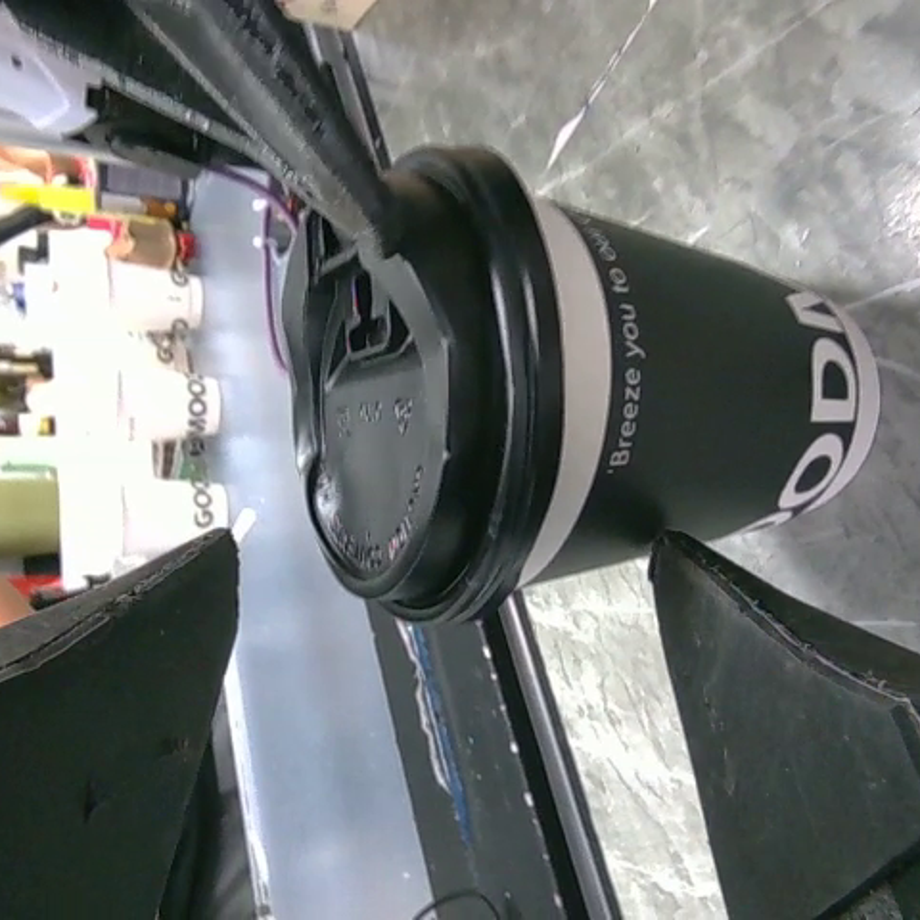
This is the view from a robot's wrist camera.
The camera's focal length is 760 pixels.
- the cup near x=545, y=388 maximum length: 4 in
- grip width for the cup near x=545, y=388: 3 in
